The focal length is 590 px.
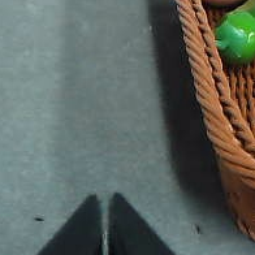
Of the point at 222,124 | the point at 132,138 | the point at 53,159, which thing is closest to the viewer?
the point at 222,124

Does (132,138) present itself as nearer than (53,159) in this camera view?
No

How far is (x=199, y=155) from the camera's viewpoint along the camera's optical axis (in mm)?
325

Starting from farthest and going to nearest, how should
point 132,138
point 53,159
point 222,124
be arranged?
point 132,138
point 53,159
point 222,124

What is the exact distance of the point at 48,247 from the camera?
99 millimetres

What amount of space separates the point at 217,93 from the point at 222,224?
6.9cm

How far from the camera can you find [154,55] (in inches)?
15.58

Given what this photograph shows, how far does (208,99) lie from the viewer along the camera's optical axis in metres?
0.255

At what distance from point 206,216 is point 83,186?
0.061m

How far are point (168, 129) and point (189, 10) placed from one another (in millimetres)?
69

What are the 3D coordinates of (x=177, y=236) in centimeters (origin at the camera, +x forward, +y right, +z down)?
(28.0, 2.3, 5.0)

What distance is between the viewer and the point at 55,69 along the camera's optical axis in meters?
0.367

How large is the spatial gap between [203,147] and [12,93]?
114mm

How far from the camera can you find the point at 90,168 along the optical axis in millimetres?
305

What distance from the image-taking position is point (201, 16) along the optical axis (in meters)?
0.308

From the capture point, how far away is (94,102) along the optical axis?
0.347 metres

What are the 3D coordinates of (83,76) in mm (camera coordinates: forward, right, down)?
(365, -27, -32)

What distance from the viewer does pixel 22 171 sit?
0.297 metres

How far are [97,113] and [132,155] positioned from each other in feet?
0.122

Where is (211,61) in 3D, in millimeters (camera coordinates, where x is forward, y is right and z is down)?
(276, 39, -31)

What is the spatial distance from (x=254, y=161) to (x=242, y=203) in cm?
4.6
